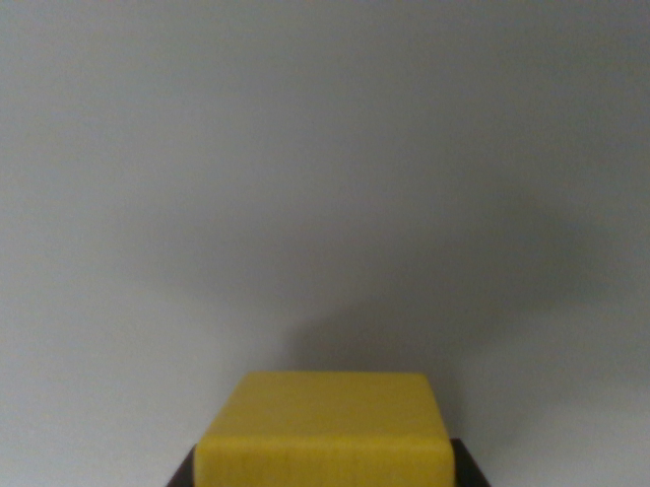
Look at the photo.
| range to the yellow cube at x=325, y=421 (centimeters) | 11.5 |
